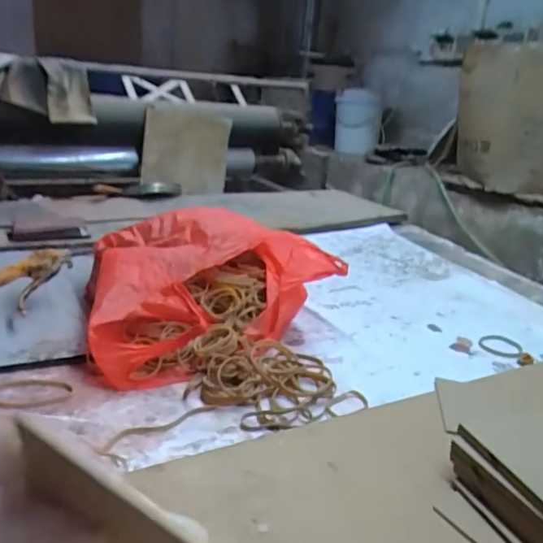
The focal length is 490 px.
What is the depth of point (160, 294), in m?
0.635
